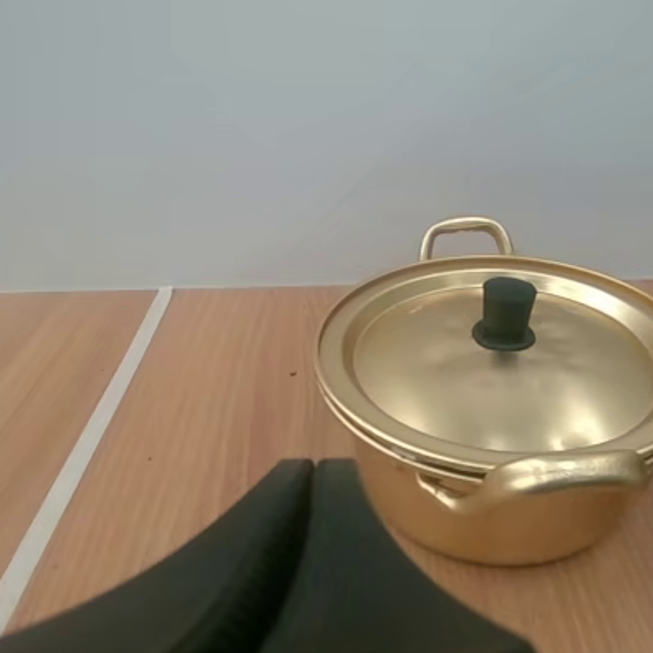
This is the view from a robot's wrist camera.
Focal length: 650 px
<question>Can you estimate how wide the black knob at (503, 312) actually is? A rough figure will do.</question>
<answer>20 mm</answer>
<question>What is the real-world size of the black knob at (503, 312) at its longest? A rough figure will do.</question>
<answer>31 mm</answer>
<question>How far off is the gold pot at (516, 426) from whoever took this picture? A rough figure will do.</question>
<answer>245 mm</answer>
